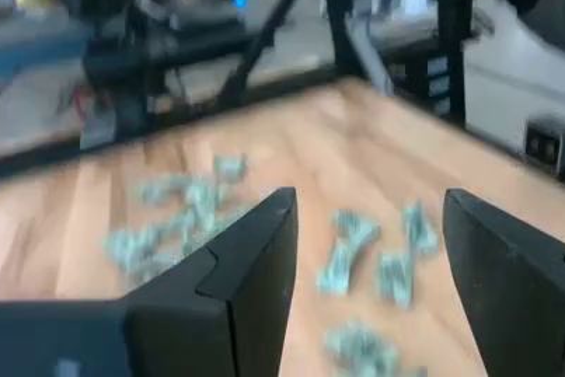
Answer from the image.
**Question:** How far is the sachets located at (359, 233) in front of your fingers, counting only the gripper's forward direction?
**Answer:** It's 23.1 centimeters.

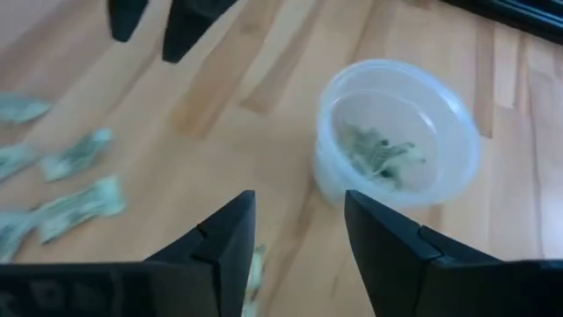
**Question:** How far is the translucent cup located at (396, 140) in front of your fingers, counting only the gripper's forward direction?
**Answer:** It's 13.8 centimeters.

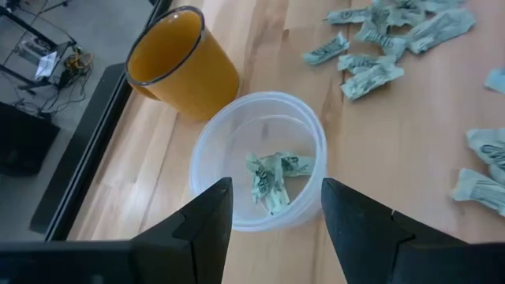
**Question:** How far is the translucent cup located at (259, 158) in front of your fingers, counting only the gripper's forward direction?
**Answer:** It's 13.8 centimeters.

